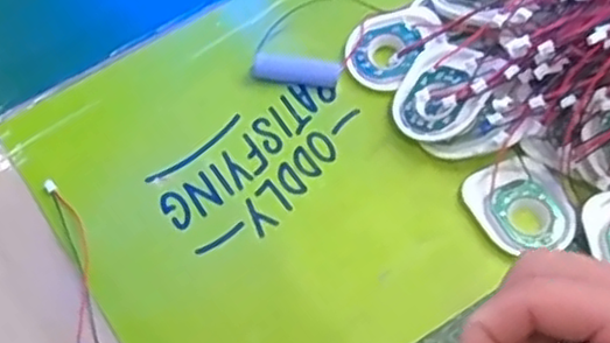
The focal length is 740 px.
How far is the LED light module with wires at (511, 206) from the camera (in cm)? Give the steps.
Opposite edges: (504, 159), (560, 249)
Real span ~ 5.6 cm
Span in pixels = sqrt((560 - 504)**2 + (249 - 159)**2) = 106 px
Depth = focal length * real span / span in pixels = 740 * 5.6 / 106 = 39.1 cm
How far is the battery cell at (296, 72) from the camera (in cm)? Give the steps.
Opposite edges: (252, 65), (339, 76)
Real span ~ 5.2 cm
Span in pixels = sqrt((339 - 252)**2 + (76 - 65)**2) = 88 px
Depth = focal length * real span / span in pixels = 740 * 5.2 / 88 = 43.7 cm
